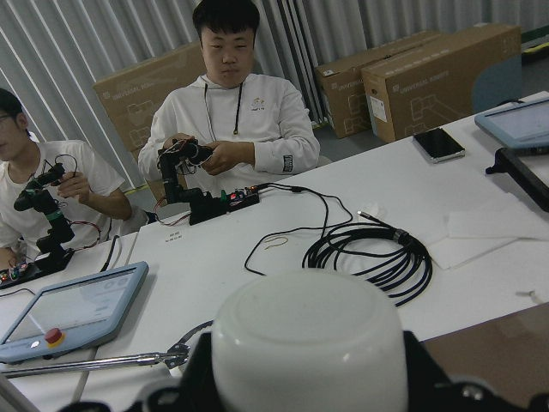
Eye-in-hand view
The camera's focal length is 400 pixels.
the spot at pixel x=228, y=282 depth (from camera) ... 32.2 inches
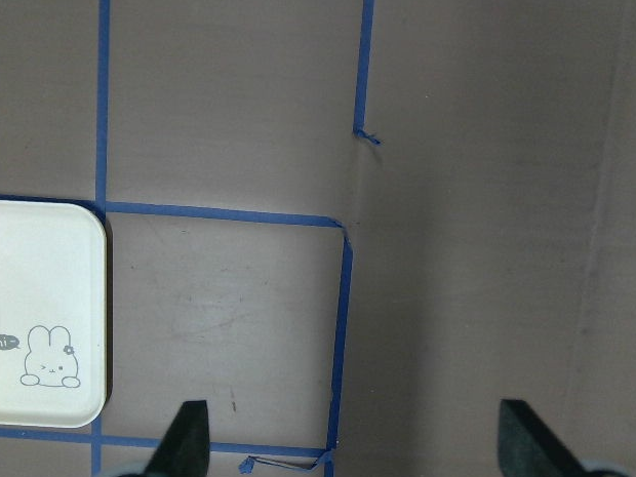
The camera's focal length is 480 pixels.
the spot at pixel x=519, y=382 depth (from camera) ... 19.0 inches
